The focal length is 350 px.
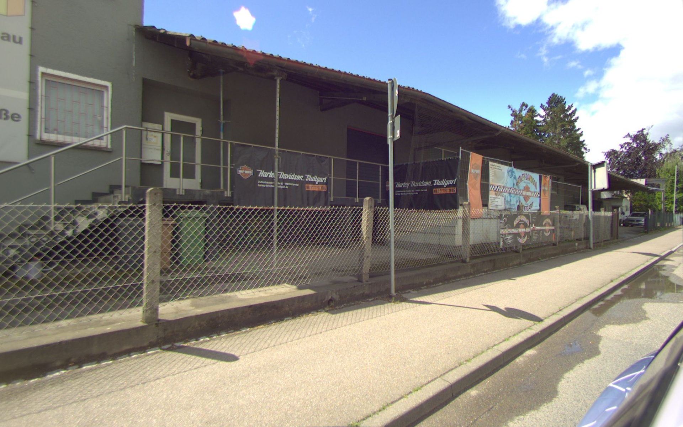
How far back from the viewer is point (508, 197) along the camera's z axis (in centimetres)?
1136

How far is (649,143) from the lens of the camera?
6263 centimetres

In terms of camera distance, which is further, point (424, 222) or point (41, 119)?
point (424, 222)

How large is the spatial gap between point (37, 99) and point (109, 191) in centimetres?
206

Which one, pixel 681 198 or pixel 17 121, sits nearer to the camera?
pixel 17 121

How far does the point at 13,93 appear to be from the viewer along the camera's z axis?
261 inches

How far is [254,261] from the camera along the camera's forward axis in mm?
7622

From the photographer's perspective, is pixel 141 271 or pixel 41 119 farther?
pixel 41 119

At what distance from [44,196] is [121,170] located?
4.68 ft

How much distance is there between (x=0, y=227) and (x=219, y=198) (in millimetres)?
3871

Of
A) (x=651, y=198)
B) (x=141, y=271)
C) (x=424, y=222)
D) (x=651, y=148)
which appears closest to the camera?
(x=141, y=271)

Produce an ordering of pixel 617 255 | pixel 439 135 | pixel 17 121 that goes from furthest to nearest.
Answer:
1. pixel 439 135
2. pixel 617 255
3. pixel 17 121

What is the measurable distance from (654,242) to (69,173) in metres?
23.6

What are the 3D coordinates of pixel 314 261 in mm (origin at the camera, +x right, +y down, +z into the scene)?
(-492, 1108, 7895)

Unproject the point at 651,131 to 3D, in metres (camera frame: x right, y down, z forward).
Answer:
(57.57, -13.80, 64.71)

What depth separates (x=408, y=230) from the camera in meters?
10.6

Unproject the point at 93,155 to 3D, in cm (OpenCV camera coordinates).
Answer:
(-513, -110, 745)

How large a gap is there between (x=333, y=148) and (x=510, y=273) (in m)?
6.60

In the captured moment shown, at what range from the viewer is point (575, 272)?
27.0ft

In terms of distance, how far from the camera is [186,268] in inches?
262

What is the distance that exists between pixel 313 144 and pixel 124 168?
5.42 meters

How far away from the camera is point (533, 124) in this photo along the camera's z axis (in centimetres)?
6374

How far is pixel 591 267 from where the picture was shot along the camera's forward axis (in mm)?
8887
